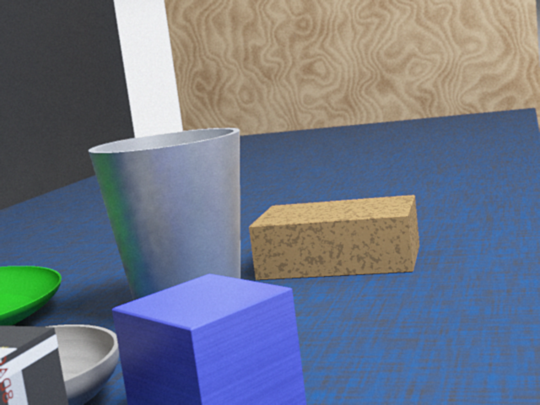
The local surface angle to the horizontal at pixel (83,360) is 43°.
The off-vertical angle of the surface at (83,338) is 16°.
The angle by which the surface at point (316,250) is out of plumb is 0°.
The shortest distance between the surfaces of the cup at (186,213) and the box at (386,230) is 1.1 in.
